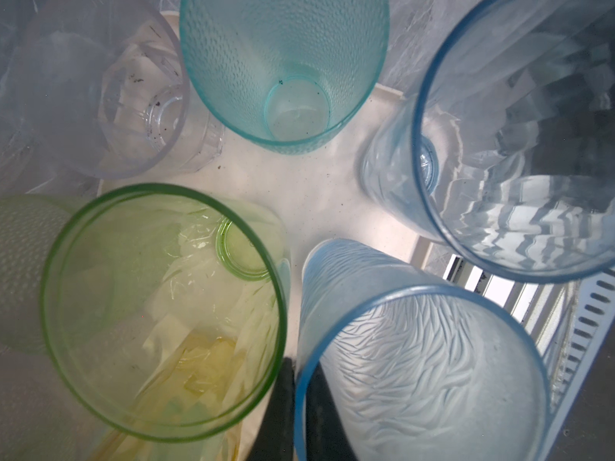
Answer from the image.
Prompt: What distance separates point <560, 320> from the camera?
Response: 23.4 centimetres

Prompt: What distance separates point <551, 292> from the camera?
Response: 23.2 centimetres

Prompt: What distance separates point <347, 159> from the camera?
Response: 21.4 centimetres

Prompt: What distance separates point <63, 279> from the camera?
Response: 8.4 centimetres

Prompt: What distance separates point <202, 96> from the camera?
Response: 9.9 centimetres

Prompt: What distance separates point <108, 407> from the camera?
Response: 9.0 centimetres

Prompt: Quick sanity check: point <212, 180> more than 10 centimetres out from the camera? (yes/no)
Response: Yes

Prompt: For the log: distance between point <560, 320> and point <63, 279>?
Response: 34.3 centimetres

